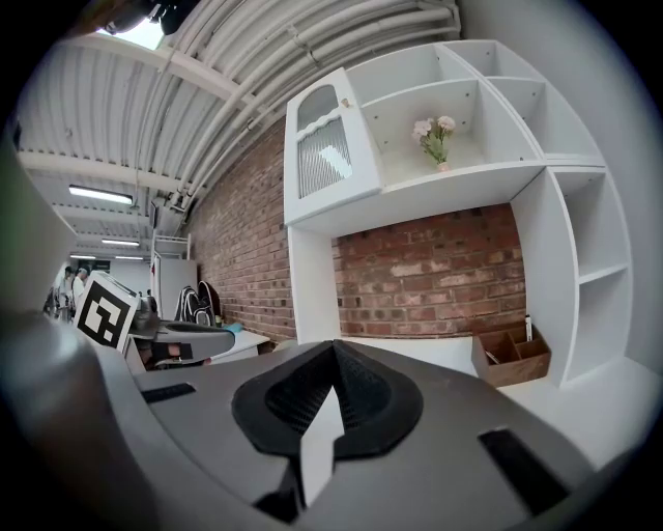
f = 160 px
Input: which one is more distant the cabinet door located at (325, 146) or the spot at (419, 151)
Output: spot at (419, 151)
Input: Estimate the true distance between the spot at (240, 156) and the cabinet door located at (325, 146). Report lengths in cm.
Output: 164.0
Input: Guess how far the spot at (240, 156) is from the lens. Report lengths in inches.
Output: 54.8
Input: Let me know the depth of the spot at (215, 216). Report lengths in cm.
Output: 157.7
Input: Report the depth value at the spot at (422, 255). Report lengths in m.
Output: 0.548
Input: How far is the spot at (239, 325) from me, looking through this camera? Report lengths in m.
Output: 1.101
